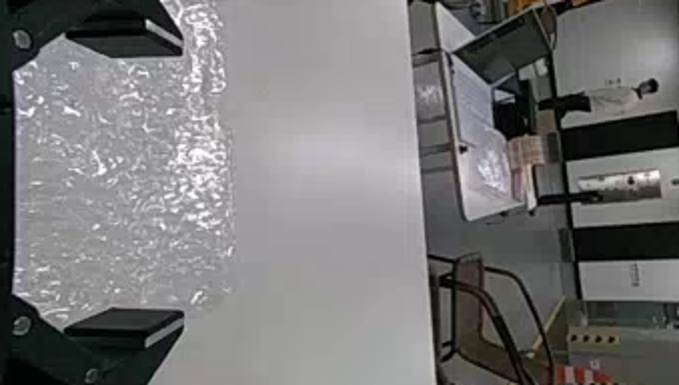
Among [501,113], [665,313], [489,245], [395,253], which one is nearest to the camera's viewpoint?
[395,253]

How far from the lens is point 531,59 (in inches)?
50.69

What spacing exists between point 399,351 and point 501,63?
3.417 ft

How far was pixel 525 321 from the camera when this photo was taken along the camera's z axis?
194.24 inches

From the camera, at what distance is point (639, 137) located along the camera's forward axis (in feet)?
25.918

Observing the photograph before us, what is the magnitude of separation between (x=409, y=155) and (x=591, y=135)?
30.432 feet

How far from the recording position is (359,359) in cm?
44.3

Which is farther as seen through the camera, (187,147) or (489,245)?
(489,245)

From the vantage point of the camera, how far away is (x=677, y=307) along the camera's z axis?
779.5cm

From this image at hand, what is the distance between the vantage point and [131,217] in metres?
0.266

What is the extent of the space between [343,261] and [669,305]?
10.014 m

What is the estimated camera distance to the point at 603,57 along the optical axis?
25.742ft

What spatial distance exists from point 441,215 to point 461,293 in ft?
4.273

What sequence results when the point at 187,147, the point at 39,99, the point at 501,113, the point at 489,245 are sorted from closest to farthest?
the point at 39,99, the point at 187,147, the point at 501,113, the point at 489,245

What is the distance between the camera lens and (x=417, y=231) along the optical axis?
58.7 cm

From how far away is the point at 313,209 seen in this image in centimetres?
40.9

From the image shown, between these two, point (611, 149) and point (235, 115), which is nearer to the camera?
point (235, 115)

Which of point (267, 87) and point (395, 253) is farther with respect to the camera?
point (395, 253)

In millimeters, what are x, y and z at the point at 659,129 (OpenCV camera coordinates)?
(6133, -1205, 7717)

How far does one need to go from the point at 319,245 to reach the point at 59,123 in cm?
23.0

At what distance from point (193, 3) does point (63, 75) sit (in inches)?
4.24

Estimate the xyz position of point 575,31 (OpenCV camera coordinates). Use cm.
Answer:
(466.5, -318.9, 807.4)

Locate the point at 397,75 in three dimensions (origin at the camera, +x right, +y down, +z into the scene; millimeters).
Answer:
(81, -162, 590)
